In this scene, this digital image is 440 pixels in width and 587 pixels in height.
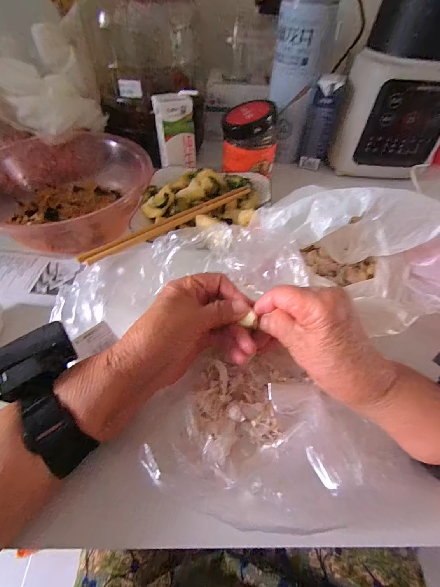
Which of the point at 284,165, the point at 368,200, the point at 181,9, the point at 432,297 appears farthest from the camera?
the point at 284,165

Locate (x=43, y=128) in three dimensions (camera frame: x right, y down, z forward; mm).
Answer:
(-259, -243, 400)

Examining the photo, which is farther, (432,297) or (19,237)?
(19,237)

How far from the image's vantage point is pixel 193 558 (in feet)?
1.269

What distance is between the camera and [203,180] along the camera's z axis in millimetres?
382

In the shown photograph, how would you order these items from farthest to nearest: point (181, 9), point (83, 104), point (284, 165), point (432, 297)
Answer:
point (284, 165) → point (83, 104) → point (181, 9) → point (432, 297)

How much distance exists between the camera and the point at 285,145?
48.7cm

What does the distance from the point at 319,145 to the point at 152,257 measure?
37.7cm

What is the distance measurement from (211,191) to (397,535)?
398mm

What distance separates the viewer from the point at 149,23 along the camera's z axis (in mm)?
352

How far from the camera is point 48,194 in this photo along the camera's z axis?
1.348ft

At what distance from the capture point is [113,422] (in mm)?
202

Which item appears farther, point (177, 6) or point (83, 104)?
point (83, 104)

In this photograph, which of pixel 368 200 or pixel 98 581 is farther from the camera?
pixel 98 581

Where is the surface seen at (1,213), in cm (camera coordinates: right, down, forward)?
(-27.7, -10.2, 34.6)

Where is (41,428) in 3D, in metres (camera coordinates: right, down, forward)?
(-0.116, 0.088, 0.177)

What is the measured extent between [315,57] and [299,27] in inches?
1.65

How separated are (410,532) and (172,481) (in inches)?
6.84

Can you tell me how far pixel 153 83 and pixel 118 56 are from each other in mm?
51

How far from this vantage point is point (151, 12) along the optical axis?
34.6 cm

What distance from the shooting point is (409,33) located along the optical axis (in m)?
0.379

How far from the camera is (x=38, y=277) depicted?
32.6 cm

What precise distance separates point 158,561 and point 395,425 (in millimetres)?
389
